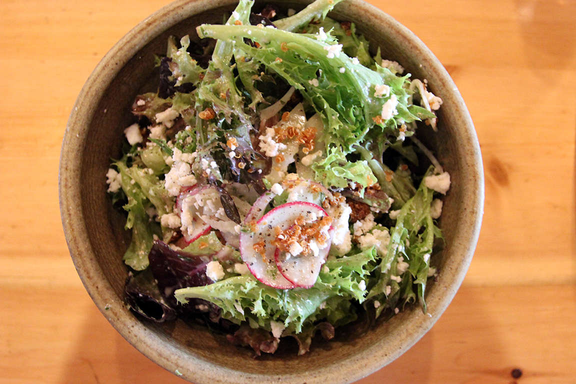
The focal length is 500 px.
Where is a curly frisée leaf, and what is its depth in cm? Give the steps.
Pixel: (328, 86)
Endpoints: (204, 24), (413, 119)
Size in pixels = sqrt((413 - 204)**2 + (119 - 24)**2) = 230 px
Actual size ~ 9.4 cm
Depth = focal length * actual size / size in pixels = 500 * 9.4 / 230 = 20.4 cm
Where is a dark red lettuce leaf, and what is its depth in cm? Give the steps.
Pixel: (180, 276)
Endpoints: (154, 242), (212, 316)
Size in pixels = sqrt((212 - 154)**2 + (316 - 242)**2) = 94 px
Actual size ~ 4.0 cm
Depth = focal length * actual size / size in pixels = 500 * 4.0 / 94 = 21.3 cm
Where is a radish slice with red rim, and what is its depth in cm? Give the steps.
Pixel: (266, 240)
Endpoints: (255, 276), (304, 202)
Size in pixels = sqrt((304 - 255)**2 + (276 - 202)**2) = 89 px
Actual size ~ 3.6 cm
Depth = focal length * actual size / size in pixels = 500 * 3.6 / 89 = 20.2 cm
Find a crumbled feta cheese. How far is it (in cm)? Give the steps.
Pixel: (375, 241)
Endpoints: (358, 242), (389, 240)
Size in pixels = sqrt((389 - 358)**2 + (242 - 240)**2) = 31 px
Actual size ~ 1.3 cm
Depth = focal length * actual size / size in pixels = 500 * 1.3 / 31 = 21.0 cm
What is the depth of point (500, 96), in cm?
28.2
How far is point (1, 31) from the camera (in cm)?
28.8
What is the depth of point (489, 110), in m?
0.281
